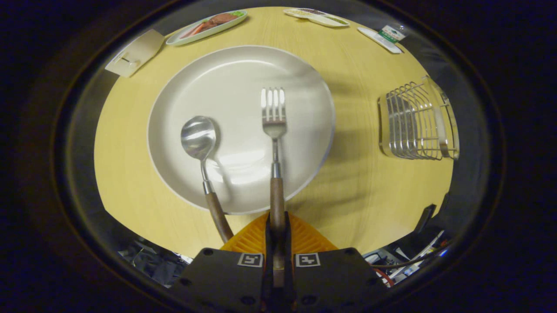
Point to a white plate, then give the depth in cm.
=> x=243, y=69, 15.4 centimetres
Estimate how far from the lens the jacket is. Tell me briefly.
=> The camera can't see the jacket from here.
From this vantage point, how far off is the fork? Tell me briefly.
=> Around 15.3 centimetres.
